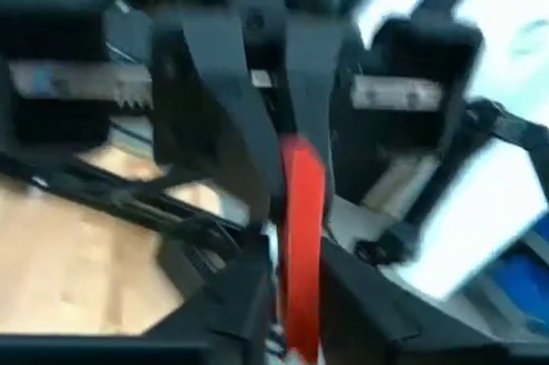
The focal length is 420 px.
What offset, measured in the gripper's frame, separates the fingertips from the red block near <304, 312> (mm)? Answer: 2 mm right, 1 mm down and 23 mm back
